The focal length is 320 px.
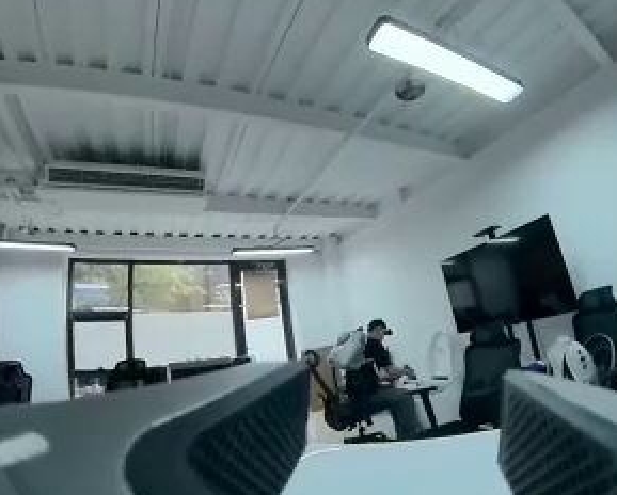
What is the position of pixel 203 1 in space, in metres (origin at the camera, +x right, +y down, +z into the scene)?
(-0.681, -1.352, 1.558)

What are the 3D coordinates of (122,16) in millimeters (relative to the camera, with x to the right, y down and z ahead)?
(-1192, -1282, 1589)

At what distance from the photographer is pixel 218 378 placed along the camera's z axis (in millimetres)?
84

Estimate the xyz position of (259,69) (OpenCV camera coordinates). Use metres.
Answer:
(-0.392, -1.216, 2.089)

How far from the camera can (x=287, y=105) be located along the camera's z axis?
2.44 meters

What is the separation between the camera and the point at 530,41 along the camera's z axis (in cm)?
167.5

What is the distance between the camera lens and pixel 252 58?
2.00 m

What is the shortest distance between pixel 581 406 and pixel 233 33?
226.7cm

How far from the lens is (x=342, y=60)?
2033mm

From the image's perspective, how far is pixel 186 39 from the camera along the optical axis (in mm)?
1812

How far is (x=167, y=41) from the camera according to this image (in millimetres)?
1815

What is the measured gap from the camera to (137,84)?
2.06 meters

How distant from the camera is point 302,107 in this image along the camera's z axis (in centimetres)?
247.8
